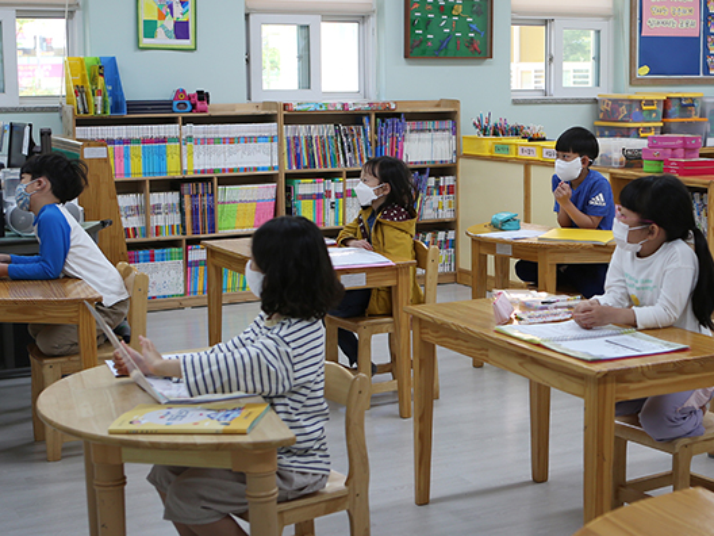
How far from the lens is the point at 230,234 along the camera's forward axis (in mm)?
5952

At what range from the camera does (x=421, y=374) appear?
271cm

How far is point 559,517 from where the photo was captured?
2690mm

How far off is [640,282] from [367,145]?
12.8 ft

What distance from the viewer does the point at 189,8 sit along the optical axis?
19.1 ft

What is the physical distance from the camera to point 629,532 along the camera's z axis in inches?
54.2

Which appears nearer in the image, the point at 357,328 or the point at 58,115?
the point at 357,328

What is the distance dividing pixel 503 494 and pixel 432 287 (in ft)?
3.69

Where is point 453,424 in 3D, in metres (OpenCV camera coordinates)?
(0.39, 0.63, 3.58)

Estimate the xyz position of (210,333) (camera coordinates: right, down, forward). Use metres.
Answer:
(-0.70, 0.31, 4.22)

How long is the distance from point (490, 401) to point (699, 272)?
161 cm

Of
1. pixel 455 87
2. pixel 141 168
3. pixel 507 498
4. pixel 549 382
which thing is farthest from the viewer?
pixel 455 87

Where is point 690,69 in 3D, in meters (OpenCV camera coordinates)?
(2.78, -1.65, 7.34)

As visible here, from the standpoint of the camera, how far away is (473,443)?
3.35m

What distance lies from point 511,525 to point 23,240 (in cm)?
247

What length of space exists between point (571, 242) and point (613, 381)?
191cm

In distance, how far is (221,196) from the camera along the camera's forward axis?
230 inches

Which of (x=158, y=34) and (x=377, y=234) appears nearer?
(x=377, y=234)

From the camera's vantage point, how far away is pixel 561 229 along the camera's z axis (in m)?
4.17

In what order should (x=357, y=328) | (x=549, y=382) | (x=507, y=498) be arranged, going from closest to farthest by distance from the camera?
(x=549, y=382)
(x=507, y=498)
(x=357, y=328)

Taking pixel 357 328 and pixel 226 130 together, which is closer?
pixel 357 328

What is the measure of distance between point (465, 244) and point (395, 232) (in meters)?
2.78

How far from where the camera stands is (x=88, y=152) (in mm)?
4668
